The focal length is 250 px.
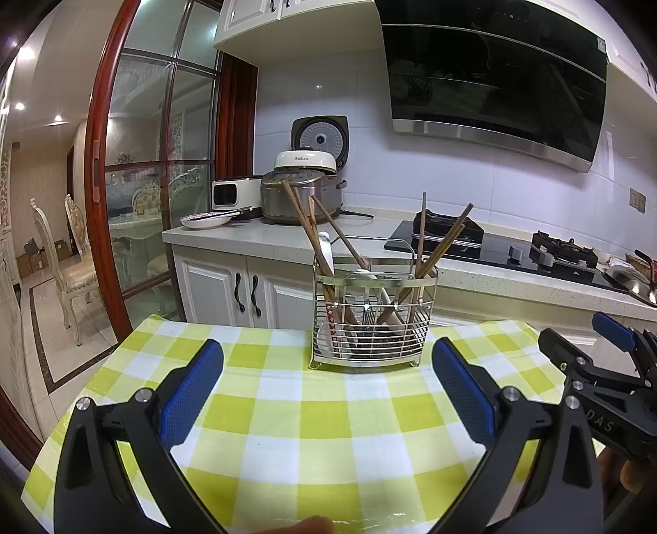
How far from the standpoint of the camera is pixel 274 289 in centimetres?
68.2

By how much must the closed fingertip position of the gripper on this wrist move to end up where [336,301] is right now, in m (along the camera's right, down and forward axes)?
(0.010, 0.001, 0.163)

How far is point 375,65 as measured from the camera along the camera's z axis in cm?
83.6

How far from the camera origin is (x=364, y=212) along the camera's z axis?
1080mm

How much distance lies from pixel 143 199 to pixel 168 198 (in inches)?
5.03

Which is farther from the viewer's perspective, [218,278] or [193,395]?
[218,278]

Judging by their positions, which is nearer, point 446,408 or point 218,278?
point 446,408

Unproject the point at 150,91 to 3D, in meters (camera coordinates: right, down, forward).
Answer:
(-0.727, -0.734, 0.646)

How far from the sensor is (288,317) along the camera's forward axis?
0.692 meters

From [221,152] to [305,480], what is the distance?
1.331 meters

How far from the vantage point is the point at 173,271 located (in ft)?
3.348

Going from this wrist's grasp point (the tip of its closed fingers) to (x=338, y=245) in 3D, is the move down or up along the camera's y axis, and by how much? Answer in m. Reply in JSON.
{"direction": "up", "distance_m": 0.094}

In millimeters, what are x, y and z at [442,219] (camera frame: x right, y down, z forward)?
(337, -150, 684)

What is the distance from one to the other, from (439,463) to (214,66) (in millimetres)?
1614

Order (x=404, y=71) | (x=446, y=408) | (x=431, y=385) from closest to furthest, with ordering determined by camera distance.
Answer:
(x=446, y=408), (x=431, y=385), (x=404, y=71)

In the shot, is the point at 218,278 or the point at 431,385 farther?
the point at 218,278

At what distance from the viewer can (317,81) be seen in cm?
95.6

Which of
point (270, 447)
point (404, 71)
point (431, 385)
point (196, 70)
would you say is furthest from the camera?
point (196, 70)

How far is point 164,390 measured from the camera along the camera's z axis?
6.9 cm

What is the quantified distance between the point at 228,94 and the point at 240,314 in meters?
1.111

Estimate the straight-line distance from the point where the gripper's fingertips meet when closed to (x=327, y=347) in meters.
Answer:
0.200

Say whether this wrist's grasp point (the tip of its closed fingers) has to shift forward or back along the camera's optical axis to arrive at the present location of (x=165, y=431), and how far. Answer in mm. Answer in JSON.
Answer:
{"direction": "back", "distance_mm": 75}

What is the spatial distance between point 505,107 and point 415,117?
0.359 m

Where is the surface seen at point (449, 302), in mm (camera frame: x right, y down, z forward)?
(265, 70, 508)

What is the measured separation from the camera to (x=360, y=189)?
1.067 meters

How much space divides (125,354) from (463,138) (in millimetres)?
1172

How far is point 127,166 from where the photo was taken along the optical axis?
68.2 cm
